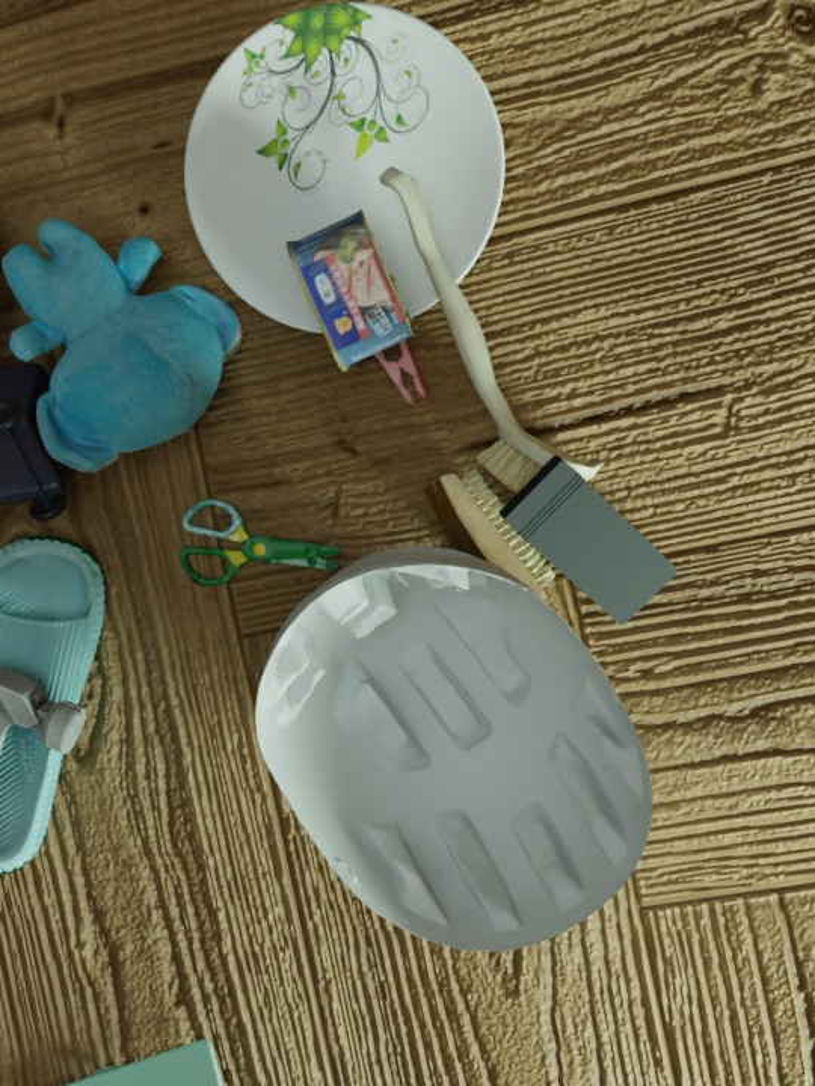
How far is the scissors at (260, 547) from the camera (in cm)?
104.7
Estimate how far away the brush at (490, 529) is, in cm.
99.4
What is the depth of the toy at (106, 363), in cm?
101.5
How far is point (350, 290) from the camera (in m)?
0.95
